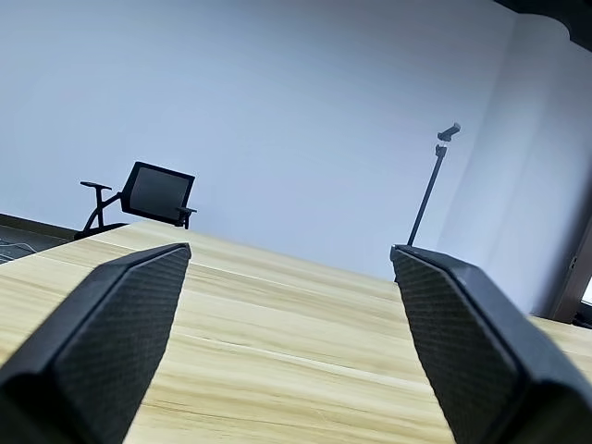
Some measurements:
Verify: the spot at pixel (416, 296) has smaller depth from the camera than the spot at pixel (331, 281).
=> Yes.
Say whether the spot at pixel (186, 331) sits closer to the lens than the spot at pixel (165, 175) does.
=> Yes.
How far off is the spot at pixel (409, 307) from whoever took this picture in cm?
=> ~8.7 cm.
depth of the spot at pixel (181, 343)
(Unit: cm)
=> ~33.9 cm.
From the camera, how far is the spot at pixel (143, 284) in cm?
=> ~7.2 cm.
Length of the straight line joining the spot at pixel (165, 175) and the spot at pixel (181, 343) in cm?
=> ~166.7 cm.
